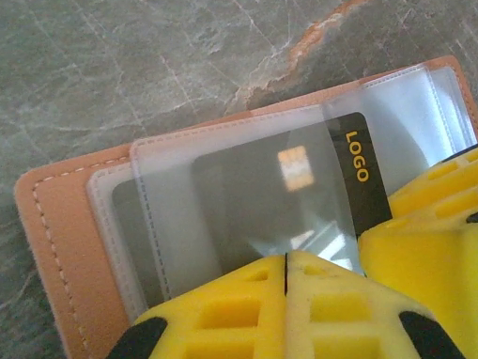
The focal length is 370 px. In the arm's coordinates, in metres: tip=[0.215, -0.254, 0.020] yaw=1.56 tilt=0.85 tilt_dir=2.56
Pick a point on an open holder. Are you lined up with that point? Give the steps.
Open holder: pixel (48, 220)
Where the gripper would land if lowered straight down: (269, 267)
Offset right in the image ≈ -0.055 m
Offset up in the image ≈ 0.013 m
Image right, in the arm's axes = (cos(yaw), sin(yaw)) = (cos(1.56), sin(1.56)) = (0.011, 1.000)
Image up, in the arm's axes = (-sin(yaw), cos(yaw)) = (-1.000, 0.011)
Move = offset right × image right + offset up × image up = -0.055 × (0.011, 1.000) + 0.013 × (-1.000, 0.011) = (-0.014, -0.055) m
Target = tip + move = (0.215, -0.254) + (-0.014, -0.055) = (0.201, -0.309) m
Distance to move = √((-0.014)² + (-0.055)²) = 0.057 m
Lined up (within 0.02 m)? 0.057 ≥ 0.02, so no
